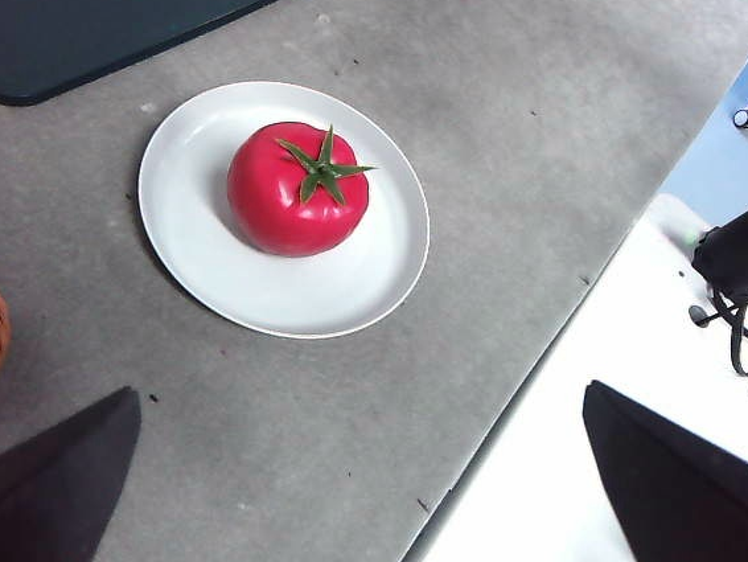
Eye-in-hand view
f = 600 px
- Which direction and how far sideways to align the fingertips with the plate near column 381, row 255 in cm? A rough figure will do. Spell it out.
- right one centimetre
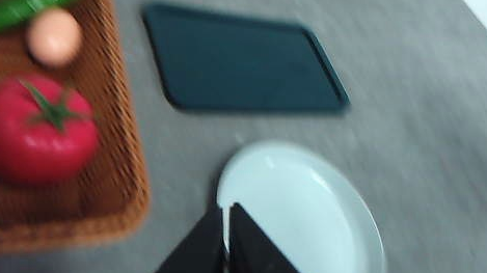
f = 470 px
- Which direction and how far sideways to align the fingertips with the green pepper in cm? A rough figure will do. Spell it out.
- left nineteen centimetres
